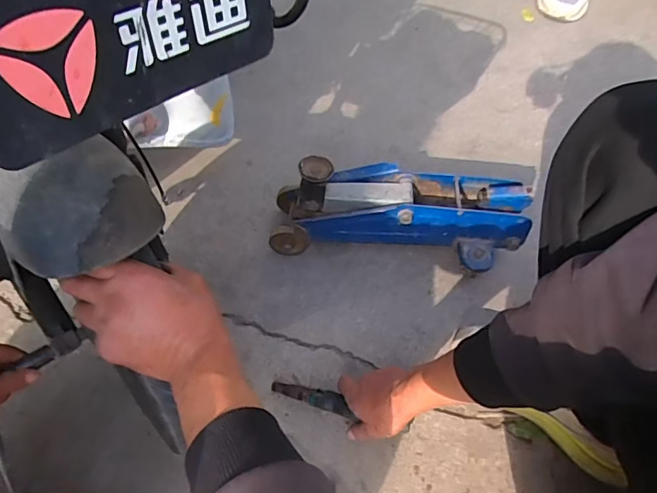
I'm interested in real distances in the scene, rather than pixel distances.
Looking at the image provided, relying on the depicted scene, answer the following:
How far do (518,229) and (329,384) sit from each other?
377 millimetres

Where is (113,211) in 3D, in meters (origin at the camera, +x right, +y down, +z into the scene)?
(-0.176, -0.028, 0.383)

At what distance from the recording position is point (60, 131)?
0.209 m

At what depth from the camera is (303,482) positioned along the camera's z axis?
9.84 inches

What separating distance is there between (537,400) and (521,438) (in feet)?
0.966

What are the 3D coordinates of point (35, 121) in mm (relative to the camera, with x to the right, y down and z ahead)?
(-126, -53, 200)

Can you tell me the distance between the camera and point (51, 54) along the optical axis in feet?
0.635

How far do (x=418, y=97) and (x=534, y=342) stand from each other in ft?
2.815

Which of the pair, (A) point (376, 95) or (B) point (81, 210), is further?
(A) point (376, 95)

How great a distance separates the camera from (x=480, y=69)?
1.228 m

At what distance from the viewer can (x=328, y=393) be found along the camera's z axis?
2.209ft

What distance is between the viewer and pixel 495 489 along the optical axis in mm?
632

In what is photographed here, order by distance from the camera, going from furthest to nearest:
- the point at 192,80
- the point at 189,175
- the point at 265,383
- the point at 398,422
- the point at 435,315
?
the point at 189,175
the point at 435,315
the point at 265,383
the point at 398,422
the point at 192,80

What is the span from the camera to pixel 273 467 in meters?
0.250

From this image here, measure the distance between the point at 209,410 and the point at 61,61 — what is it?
21.6cm

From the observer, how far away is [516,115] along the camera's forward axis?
1.104 m

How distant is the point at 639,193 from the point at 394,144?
697mm

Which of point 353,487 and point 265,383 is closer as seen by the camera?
point 353,487

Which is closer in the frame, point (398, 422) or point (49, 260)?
point (49, 260)

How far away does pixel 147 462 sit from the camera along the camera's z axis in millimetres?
637

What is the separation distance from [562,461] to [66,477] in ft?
2.142

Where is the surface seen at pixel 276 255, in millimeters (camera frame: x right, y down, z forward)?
(-91, 15, 836)

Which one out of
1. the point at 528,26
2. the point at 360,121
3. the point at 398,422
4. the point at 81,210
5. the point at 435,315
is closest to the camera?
the point at 81,210
